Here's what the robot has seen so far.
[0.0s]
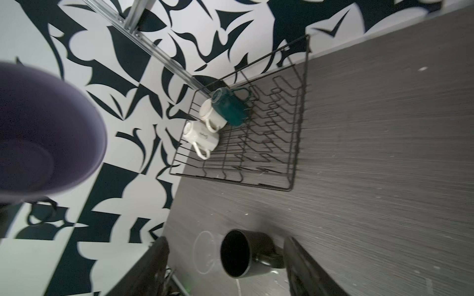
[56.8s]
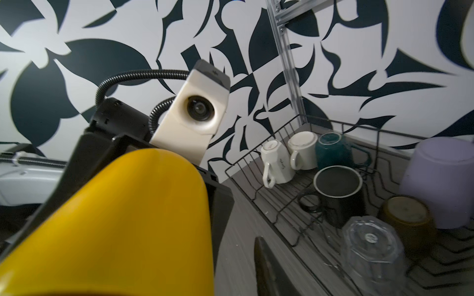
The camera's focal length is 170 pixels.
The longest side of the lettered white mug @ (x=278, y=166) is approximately 12.5 cm.
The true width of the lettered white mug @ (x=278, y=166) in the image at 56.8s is 7.8 cm.
